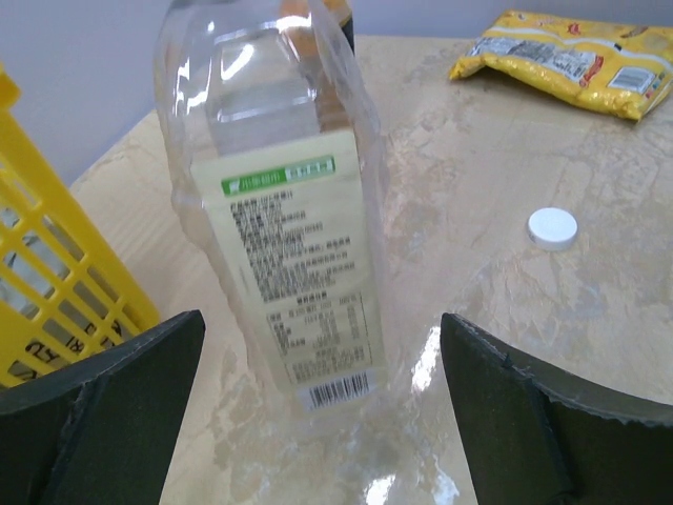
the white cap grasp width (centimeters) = 3.9
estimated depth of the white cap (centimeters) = 35.2
